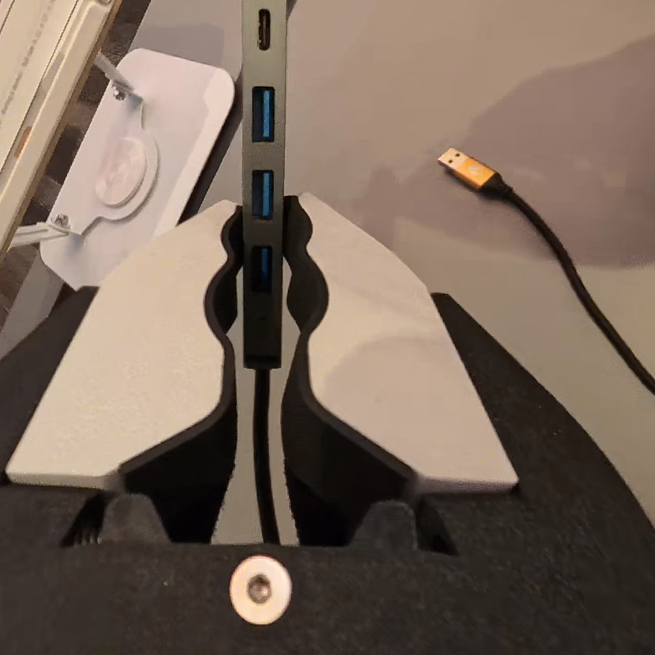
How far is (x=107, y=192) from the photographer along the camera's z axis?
40.6cm

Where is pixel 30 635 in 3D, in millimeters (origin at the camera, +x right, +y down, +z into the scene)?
(-28, 27, 49)

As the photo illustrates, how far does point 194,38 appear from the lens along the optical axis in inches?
15.32

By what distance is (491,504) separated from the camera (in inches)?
2.72

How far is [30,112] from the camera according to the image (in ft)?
0.817

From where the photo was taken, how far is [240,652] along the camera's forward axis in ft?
0.166

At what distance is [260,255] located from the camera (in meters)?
0.121

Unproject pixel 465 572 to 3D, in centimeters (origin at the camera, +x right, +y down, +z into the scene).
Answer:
(1.3, 2.4, 5.9)

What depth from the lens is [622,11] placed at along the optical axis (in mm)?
251

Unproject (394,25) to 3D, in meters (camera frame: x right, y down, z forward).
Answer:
(0.043, -0.201, 0.306)

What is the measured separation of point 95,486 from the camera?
0.208 ft

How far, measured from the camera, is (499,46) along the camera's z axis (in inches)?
10.89
